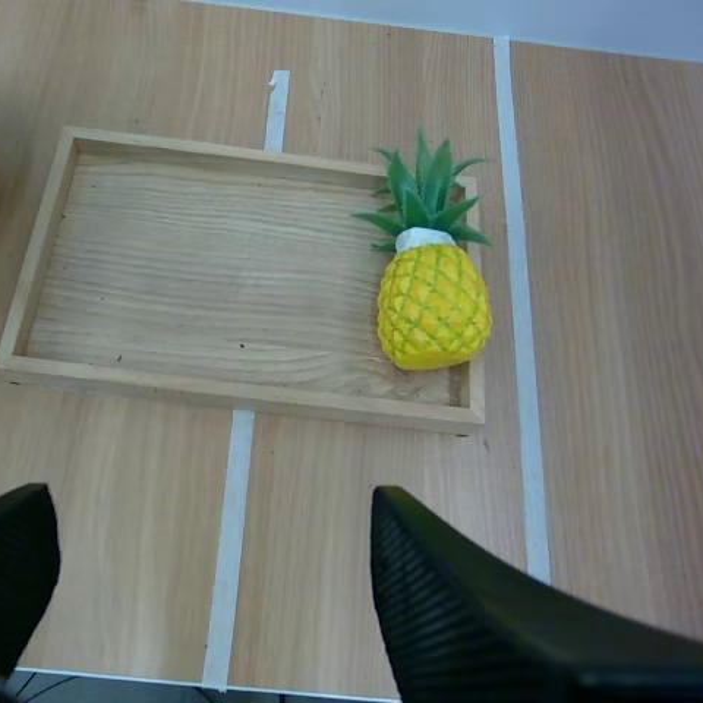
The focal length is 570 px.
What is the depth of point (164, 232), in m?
0.345
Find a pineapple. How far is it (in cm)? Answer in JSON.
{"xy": [435, 314], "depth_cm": 27.6}
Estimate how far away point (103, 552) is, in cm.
29.0
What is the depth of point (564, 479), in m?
0.319
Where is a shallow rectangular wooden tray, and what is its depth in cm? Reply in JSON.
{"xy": [207, 274], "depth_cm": 33.8}
